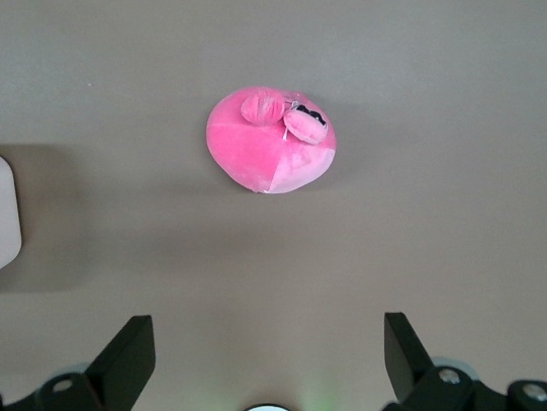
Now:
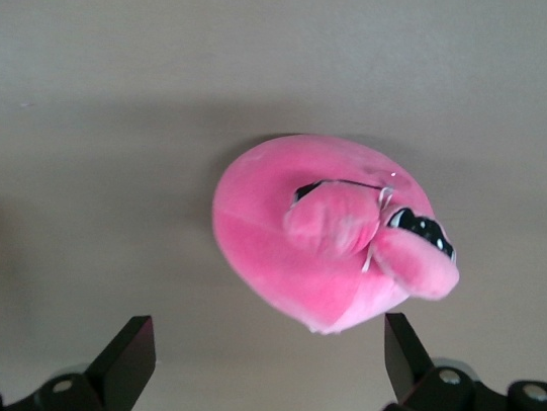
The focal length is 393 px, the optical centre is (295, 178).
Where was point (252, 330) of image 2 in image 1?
[234, 226]
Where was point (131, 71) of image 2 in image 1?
[154, 60]
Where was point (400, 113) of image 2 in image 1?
[315, 77]
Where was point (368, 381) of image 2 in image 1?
[313, 258]
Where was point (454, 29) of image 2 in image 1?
[340, 27]
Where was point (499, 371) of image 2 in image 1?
[398, 245]
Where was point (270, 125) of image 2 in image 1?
[238, 88]
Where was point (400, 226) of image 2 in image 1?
[297, 109]
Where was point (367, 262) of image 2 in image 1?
[285, 133]
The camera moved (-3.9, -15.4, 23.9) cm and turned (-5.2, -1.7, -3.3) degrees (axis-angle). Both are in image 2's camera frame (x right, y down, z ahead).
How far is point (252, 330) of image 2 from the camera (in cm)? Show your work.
In image 1: (234, 226)
Lens distortion: small
With the camera's turn undone = (234, 226) rotated by (5.2, 1.7, 3.3) degrees = (245, 187)
Shift in y = 187 - 330 = -143 px
Pixels from centre = 187 - 178 = 9 px
Depth = (focal length * move down - pixels from centre * move ahead) / shift = (393 * (-15.4) - 9 * 23.9) / (-143) = (-6052.2 - 215.1) / (-143) = -6267.3 / (-143) = 43.8 cm
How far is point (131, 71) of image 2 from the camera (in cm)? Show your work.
In image 1: (154, 60)
Lens distortion: small
With the camera's turn undone = (154, 60) rotated by (5.2, 1.7, 3.3) degrees = (171, 13)
Shift in y = 13 - 71 = -58 px
Pixels from centre = 13 - 178 = -165 px
Depth = (focal length * move down - pixels from centre * move ahead) / shift = (393 * (-15.4) - (-165) * 23.9) / (-58) = (-6052.2 - (-3943.5)) / (-58) = -2108.7 / (-58) = 36.4 cm
